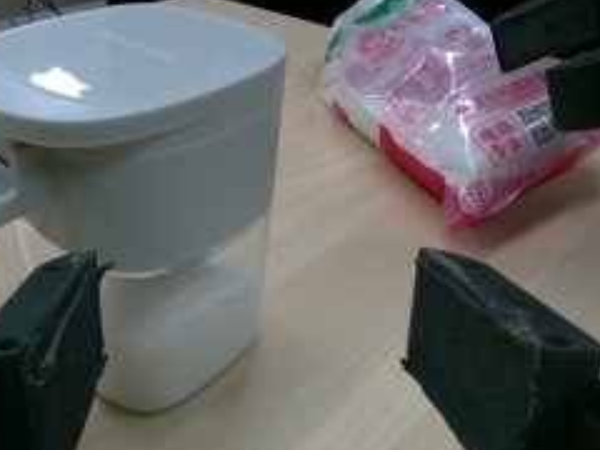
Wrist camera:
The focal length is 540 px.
From the viewpoint of this photo, point 201,311 is 166 millimeters away.
From the viewpoint of this photo, point 138,266 is 139 millimeters away.
From the viewpoint of this photo, point 253,191 is 157 millimeters away.
From the viewpoint of this photo, point 211,281 is 162 millimeters away.
